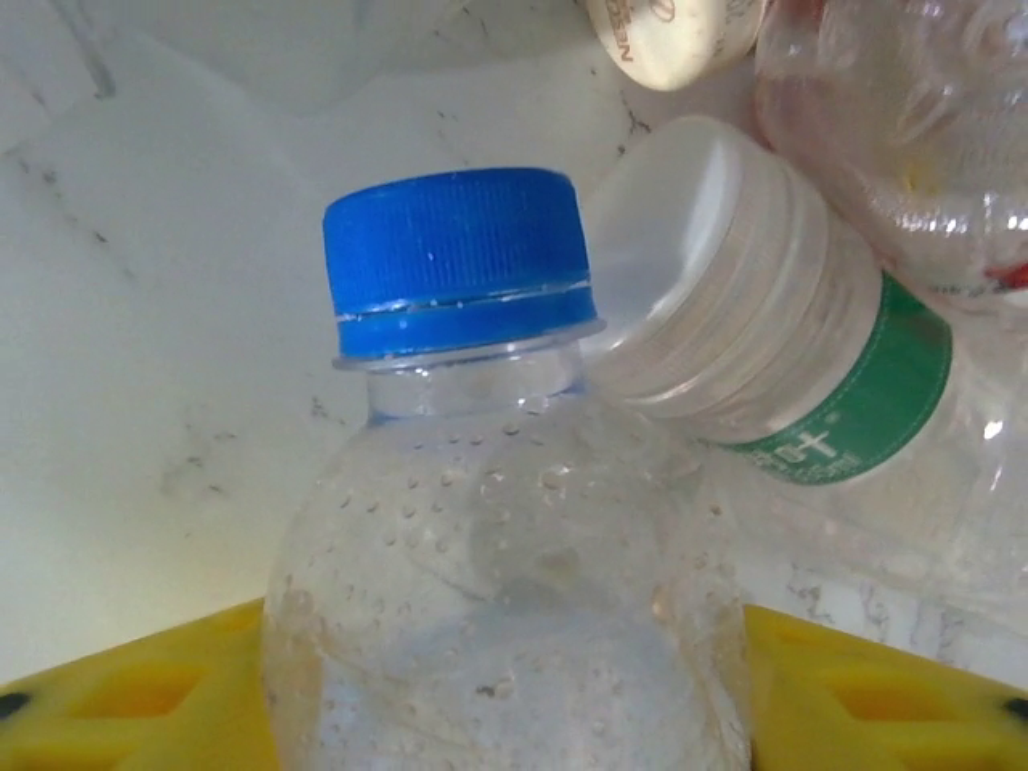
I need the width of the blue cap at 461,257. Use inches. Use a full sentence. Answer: To fit around the blue cap at 461,257, the fingers should spread 0.7in.
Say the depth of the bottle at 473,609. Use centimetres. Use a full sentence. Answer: The camera sees the bottle at 473,609 at a depth of 6.2cm.
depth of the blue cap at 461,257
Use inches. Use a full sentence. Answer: Measured from the camera, the blue cap at 461,257 is 2.5in away.
